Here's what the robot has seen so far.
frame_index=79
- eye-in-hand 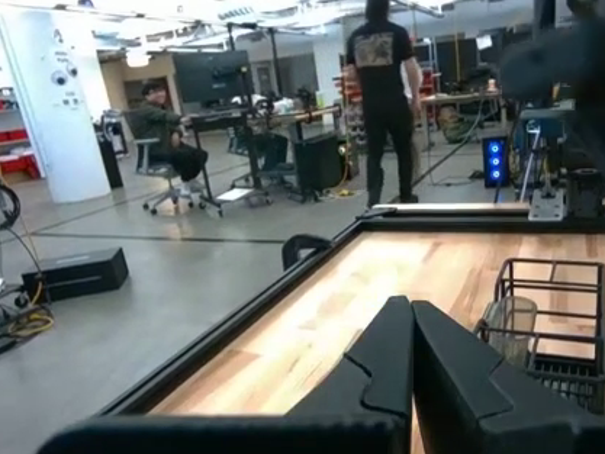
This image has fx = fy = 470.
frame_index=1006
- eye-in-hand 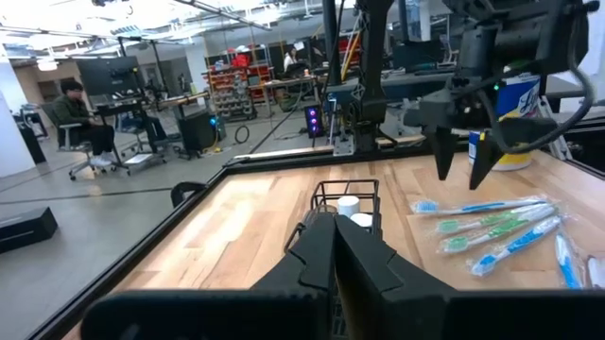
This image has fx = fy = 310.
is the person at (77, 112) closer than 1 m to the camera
No.

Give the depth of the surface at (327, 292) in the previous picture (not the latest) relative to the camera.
0.58 m.

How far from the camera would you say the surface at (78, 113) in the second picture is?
3.29 m.

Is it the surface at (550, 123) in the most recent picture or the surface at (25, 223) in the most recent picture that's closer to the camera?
The surface at (550, 123) in the most recent picture.

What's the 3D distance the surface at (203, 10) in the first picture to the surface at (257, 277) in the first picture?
3.43 m.

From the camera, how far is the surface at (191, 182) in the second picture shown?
0.65 m.

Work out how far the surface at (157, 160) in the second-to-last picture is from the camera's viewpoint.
3.79 m.

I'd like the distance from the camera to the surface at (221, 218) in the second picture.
0.54 m.

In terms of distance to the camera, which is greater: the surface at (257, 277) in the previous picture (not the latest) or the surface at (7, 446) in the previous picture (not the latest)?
The surface at (257, 277) in the previous picture (not the latest).

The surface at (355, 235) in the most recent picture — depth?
0.09 m.

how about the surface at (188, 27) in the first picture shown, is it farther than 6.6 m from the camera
No.

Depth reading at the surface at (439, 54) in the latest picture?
1.18 m.

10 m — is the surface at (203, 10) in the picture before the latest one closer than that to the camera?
Yes.

